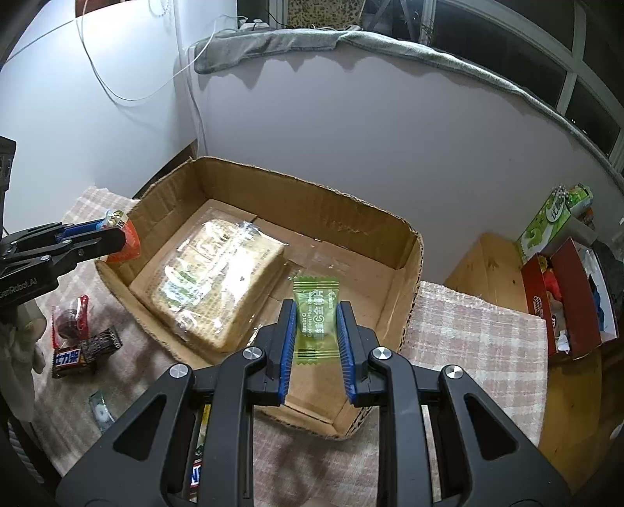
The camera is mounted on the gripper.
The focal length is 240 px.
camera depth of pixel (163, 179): 219 millimetres
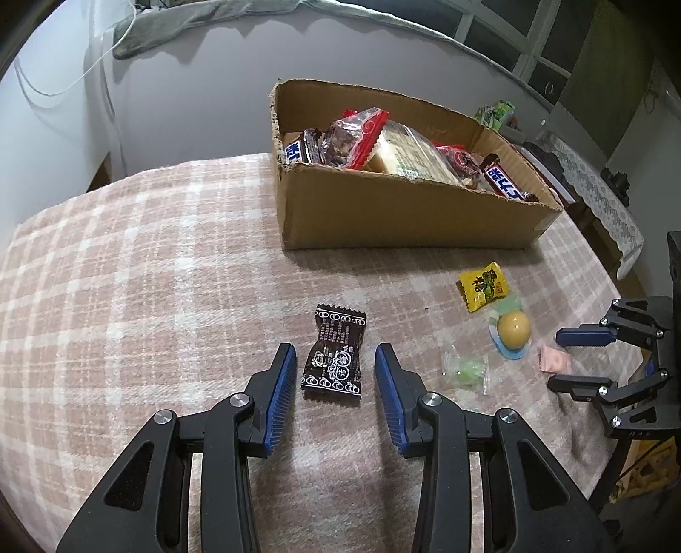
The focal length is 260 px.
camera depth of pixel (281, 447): 102 millimetres
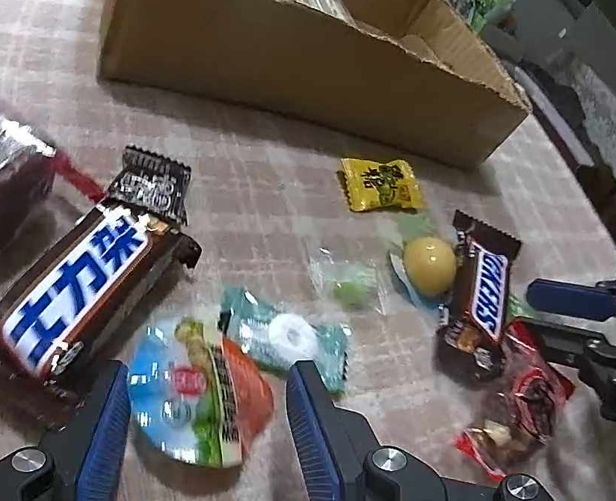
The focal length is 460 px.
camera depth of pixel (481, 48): 309 millimetres
